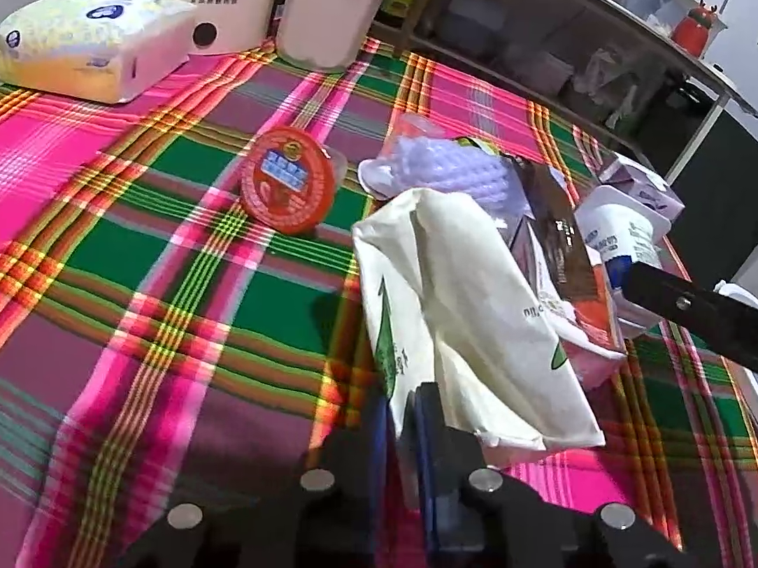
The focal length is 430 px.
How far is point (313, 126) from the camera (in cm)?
26.2
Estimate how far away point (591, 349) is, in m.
0.128
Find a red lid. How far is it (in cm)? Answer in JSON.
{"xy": [289, 186], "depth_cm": 17.6}
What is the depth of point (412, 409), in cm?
11.0
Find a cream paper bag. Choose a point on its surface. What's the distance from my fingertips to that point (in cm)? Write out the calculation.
Where the fingertips would meet: pixel (397, 396), depth ~ 13.1 cm
Cream paper bag: pixel (452, 312), depth ~ 12.3 cm
Ahead = object depth - fingertip depth = 12.3 - 13.1 = -0.8 cm
Right of the fingertips ~ 1.6 cm
Down from the fingertips ~ -2.7 cm
Distance = sqrt(ahead**2 + right**2 + down**2) = sqrt((-0.8)**2 + 1.6**2 + (-2.7)**2) = 3.2 cm
